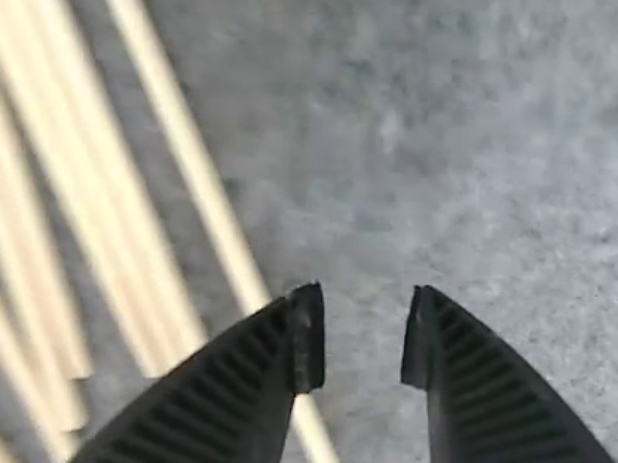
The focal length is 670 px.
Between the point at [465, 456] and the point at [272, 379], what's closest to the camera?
the point at [465, 456]
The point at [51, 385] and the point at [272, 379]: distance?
9.0 cm
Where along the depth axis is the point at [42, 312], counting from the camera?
17.0 cm
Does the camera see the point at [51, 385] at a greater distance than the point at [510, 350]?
yes
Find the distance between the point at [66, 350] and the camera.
17.2 cm
